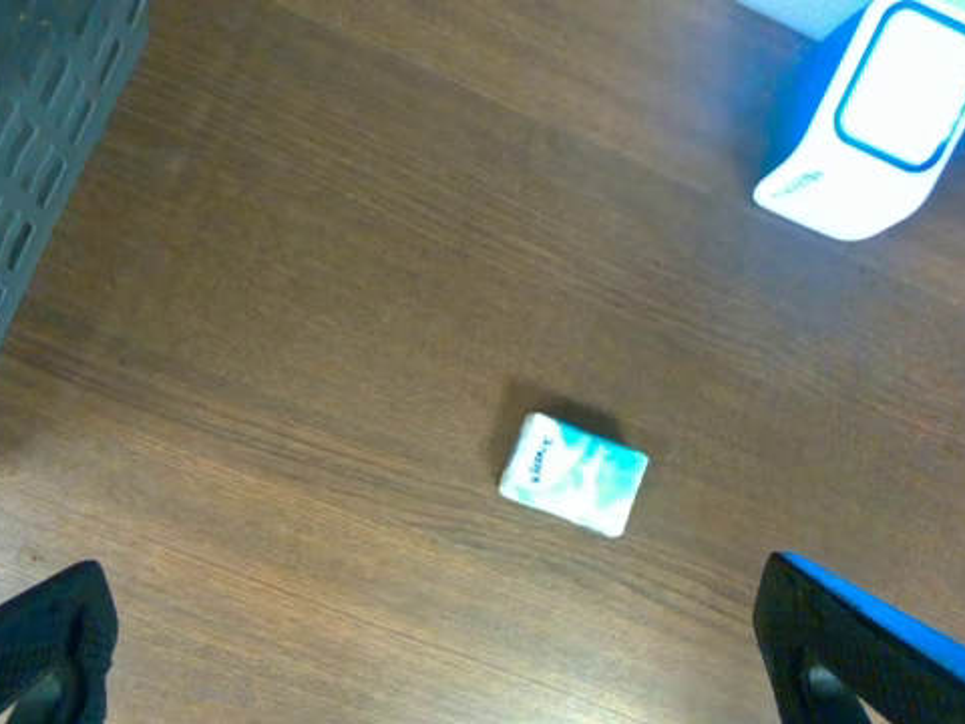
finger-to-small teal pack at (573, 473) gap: 12 inches
